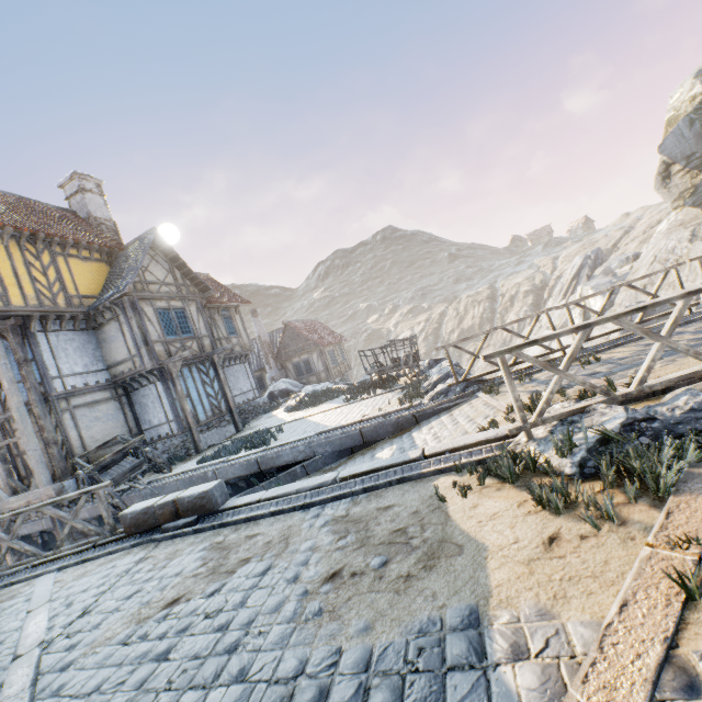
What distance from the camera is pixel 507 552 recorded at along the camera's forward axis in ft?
9.55

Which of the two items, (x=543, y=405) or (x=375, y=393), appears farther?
(x=375, y=393)

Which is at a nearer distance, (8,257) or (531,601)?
(531,601)

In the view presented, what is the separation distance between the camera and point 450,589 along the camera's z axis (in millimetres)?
2730

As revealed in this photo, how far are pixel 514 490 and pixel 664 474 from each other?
1.28 m

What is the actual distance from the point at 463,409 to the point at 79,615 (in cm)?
700

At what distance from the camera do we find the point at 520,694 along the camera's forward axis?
185 cm

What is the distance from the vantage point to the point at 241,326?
869 inches

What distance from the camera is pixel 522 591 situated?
2480mm

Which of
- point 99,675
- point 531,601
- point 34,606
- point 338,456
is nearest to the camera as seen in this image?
point 531,601

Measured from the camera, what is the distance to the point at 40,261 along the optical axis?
13.1m

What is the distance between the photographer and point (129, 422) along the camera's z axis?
49.2 ft

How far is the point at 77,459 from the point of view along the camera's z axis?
11.7 meters

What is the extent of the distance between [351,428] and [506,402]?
407 cm

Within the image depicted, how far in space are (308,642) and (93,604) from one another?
369cm

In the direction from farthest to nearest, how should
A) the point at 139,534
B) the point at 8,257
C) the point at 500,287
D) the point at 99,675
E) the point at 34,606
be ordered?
the point at 500,287 → the point at 8,257 → the point at 139,534 → the point at 34,606 → the point at 99,675

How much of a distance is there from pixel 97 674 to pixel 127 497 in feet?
30.6

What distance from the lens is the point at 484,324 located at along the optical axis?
54.4 m

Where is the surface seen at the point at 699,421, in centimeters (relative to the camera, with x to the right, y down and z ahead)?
(361, 73, 364)

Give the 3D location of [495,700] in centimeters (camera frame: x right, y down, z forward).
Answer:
(77, 186, 187)

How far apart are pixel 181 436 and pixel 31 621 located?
1028 centimetres

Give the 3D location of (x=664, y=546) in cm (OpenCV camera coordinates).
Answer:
(213, 133, 239)

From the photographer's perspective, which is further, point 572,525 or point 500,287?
point 500,287
